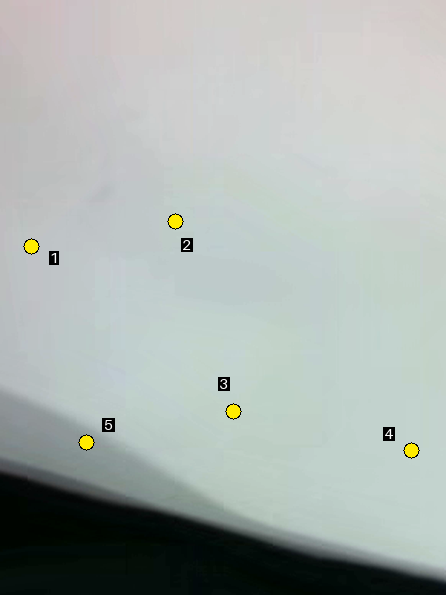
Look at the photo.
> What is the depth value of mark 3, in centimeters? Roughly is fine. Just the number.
20
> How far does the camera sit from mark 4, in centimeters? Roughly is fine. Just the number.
22
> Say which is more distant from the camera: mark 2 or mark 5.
mark 5
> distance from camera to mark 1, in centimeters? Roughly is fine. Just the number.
16
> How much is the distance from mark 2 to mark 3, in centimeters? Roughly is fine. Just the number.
5
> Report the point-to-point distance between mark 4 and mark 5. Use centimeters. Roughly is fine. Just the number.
8
